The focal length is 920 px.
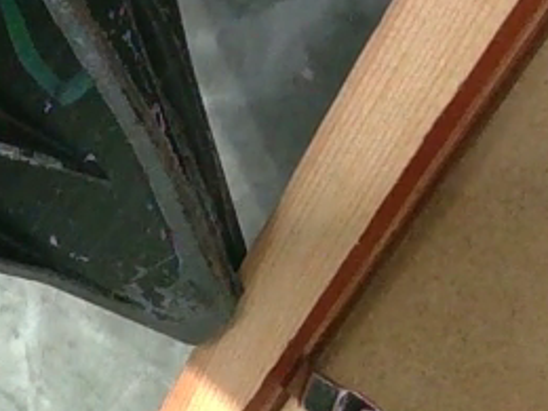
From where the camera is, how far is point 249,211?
0.555ft

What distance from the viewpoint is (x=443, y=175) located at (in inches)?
5.20

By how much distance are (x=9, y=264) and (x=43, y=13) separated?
0.042 m

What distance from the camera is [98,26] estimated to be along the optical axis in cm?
10.9

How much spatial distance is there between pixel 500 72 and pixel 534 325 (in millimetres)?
33

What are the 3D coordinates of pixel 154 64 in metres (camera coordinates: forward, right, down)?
(0.123, -0.016, -0.018)

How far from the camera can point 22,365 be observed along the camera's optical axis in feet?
0.744

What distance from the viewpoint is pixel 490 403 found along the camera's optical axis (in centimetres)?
13.2

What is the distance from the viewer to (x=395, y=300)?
0.140m

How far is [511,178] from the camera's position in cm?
12.7

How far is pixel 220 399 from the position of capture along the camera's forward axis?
15.3 cm

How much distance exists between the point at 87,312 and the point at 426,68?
4.35 inches

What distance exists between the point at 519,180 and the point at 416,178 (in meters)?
0.013

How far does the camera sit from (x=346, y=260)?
0.440 feet

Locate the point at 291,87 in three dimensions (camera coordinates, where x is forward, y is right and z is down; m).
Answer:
(0.160, 0.002, -0.019)

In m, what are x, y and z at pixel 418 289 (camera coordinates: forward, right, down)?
(0.137, 0.020, 0.012)
